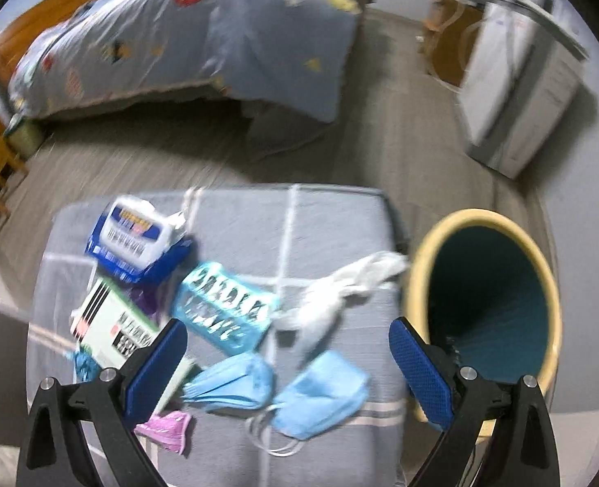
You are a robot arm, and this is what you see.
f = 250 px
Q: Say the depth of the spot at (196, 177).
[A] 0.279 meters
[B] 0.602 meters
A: [B]
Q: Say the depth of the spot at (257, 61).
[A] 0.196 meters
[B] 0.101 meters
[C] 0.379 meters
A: [C]
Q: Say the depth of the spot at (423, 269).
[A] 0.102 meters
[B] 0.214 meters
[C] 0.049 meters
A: [B]
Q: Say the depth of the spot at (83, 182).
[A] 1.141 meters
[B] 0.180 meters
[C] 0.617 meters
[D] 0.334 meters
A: [C]
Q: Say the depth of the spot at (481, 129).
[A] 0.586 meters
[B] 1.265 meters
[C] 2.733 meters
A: [A]
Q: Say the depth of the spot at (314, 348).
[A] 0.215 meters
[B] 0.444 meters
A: [A]
